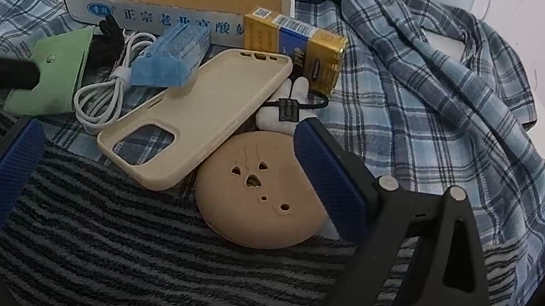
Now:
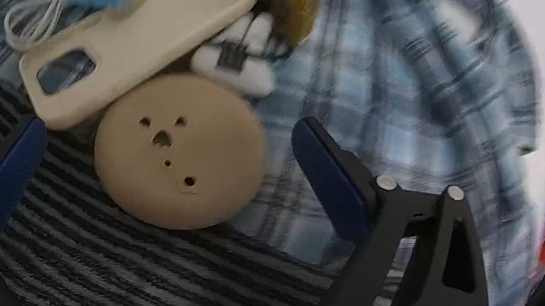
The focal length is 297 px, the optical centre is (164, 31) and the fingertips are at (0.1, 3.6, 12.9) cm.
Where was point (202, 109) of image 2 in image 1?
[278, 153]
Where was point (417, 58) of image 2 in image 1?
[421, 84]
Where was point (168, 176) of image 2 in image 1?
[267, 208]
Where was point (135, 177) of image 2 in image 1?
[240, 215]
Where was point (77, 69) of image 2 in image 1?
[152, 142]
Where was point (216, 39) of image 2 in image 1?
[270, 101]
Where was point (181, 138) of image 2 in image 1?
[268, 178]
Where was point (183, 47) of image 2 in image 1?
[250, 109]
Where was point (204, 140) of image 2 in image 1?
[286, 176]
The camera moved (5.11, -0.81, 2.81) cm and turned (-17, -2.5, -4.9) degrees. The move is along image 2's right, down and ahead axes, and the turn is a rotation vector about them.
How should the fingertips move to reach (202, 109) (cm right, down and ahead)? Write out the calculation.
Same point in image 1: (278, 153)
Lens distortion: too large to triangulate
Estimated depth ≈ 14.2 cm
Right of the camera ≈ 1.9 cm
Down from the camera ≈ 3.9 cm
From the fingertips = (right, down, depth) - fingertips = (1.9, 3.9, 14.2) - (0.1, 3.6, 12.9) = (1.8, 0.3, 1.3) cm
Is that point where the fingertips would close? maybe
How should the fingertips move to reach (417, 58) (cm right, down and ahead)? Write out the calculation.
Same point in image 1: (421, 84)
Lens distortion: too large to triangulate
Estimated depth ≈ 15.8 cm
Right of the camera ≈ 18.6 cm
Down from the camera ≈ 2.0 cm
From the fingertips = (right, down, depth) - fingertips = (18.6, 2.0, 15.8) - (0.1, 3.6, 12.9) = (18.5, -1.6, 2.9) cm
Is that point where the fingertips would close? no
